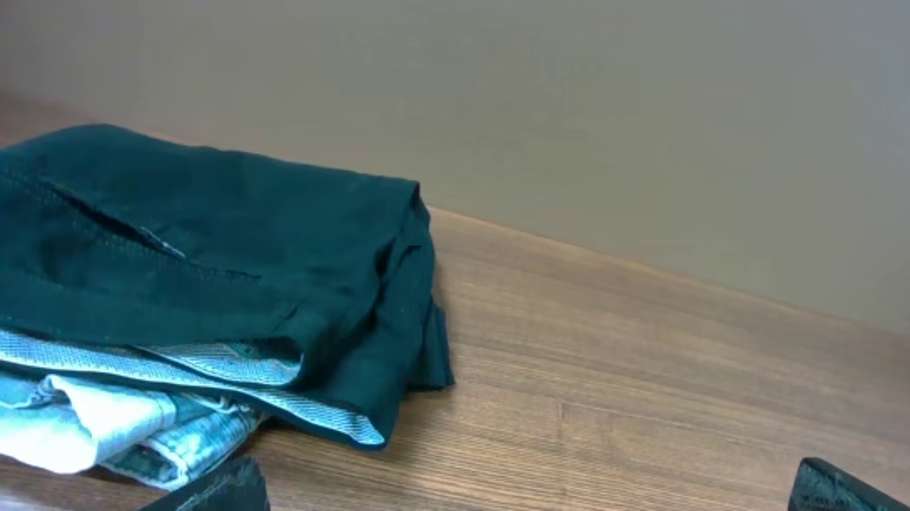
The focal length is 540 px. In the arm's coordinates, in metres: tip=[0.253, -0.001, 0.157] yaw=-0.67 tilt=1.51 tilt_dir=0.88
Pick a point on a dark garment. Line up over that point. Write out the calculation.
Dark garment: pixel (177, 244)
Going straight down, the gripper lands: below the image
Gap right in the image ~ -0.178 m
Gap up in the image ~ 0.214 m
Image right, in the arm's axes = (cos(yaw), sin(yaw)) = (cos(-0.67), sin(-0.67)) = (0.784, -0.621)
Image up, in the arm's axes = (-sin(yaw), cos(yaw)) = (0.621, 0.784)
Move = gap right * image right + gap up * image up = -0.178 * (0.784, -0.621) + 0.214 * (0.621, 0.784) = (-0.007, 0.278) m
Goal = tip + move = (0.253, -0.001) + (-0.007, 0.278) = (0.246, 0.277) m
Distance to move = sqrt((-0.007)**2 + 0.278**2) = 0.278 m
Lined up before the move (within 0.02 m)? 0.278 >= 0.02, so no
